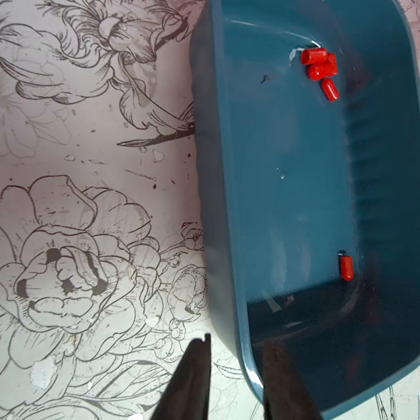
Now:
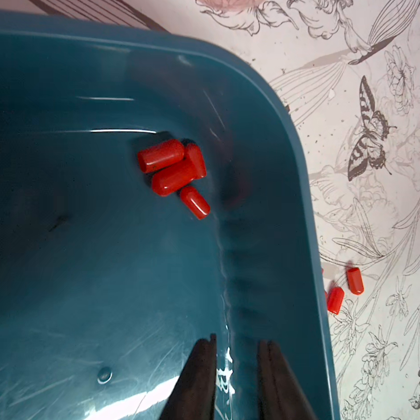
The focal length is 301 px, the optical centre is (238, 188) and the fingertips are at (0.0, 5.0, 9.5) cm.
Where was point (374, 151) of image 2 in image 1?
out of view
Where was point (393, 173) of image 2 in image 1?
out of view
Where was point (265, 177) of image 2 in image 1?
[382, 63]
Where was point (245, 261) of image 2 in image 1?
[362, 127]
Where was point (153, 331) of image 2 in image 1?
[308, 162]
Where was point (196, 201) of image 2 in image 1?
[331, 88]
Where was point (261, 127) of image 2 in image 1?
[385, 17]
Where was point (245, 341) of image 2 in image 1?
[361, 184]
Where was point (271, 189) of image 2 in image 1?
[390, 67]
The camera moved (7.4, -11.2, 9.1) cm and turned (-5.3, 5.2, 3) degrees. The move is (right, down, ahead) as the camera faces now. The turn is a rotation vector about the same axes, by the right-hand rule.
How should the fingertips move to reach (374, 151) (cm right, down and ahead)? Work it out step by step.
Match in image 1: out of view, so can't triangulate
Depth by eye ≈ 26.4 cm
Right of the camera ≈ 12.0 cm
Down from the camera ≈ -3.0 cm
From the fingertips = (right, down, depth) - fingertips = (12.0, -3.0, 26.4) - (0.0, 5.0, 9.5) = (12.0, -8.0, 16.9) cm
Between the fingers? no
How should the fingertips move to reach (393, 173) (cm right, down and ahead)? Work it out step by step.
Match in image 1: out of view, so can't triangulate
Depth by eye ≈ 28.1 cm
Right of the camera = (x - centre x) · depth / focal length = (393 - 238) · 28.1 / 301 = 14.5 cm
Down from the camera = (y - centre y) · depth / focal length = (173 - 188) · 28.1 / 301 = -1.4 cm
From the fingertips = (right, down, depth) - fingertips = (14.5, -1.4, 28.1) - (0.0, 5.0, 9.5) = (14.5, -6.4, 18.6) cm
Between the fingers? no
